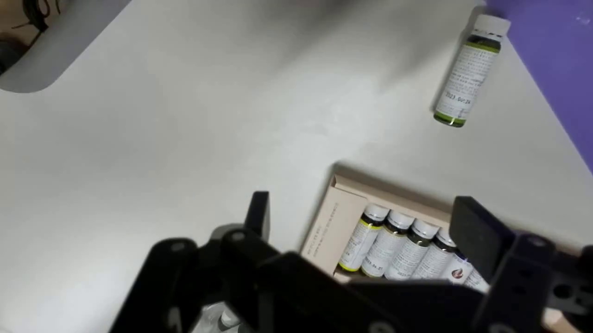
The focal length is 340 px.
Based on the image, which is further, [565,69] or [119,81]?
[119,81]

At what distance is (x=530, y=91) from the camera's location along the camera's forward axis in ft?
0.880

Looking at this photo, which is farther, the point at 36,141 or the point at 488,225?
the point at 36,141

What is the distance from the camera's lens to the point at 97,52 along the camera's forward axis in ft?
0.932

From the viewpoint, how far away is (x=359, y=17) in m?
0.256

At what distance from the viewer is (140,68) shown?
28.7cm

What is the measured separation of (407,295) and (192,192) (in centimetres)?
27.8

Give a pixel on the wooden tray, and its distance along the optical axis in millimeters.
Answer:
[331,226], 302 millimeters

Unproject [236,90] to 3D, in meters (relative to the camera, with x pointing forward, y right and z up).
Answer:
(0.288, -0.052, 0.066)

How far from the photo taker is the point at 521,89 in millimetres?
268

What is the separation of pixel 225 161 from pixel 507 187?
256 millimetres

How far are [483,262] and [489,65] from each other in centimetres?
16.8

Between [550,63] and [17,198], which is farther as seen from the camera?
[17,198]

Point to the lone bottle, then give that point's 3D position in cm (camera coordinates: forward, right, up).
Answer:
(469, 77), at (24.4, 12.4, 6.6)

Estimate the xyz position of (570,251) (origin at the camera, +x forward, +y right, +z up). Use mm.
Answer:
(323, 259, -79)

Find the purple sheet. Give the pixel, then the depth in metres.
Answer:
[551, 51], 0.255 metres

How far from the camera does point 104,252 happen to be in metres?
0.377

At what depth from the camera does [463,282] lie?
318 millimetres

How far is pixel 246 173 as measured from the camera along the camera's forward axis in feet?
1.053

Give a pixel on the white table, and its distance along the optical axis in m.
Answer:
(185,138), 0.311 m

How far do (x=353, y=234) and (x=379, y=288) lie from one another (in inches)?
8.69
